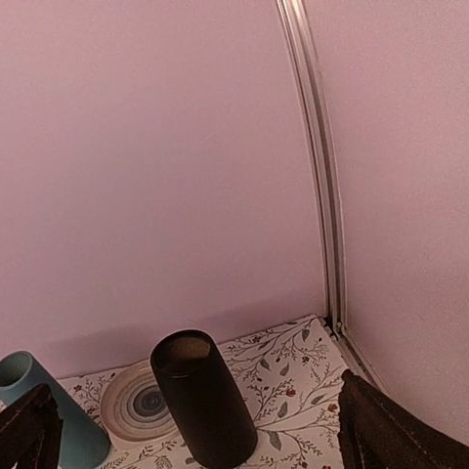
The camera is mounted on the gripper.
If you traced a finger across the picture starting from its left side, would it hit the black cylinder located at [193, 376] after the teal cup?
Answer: yes
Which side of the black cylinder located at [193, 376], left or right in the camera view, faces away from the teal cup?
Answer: right
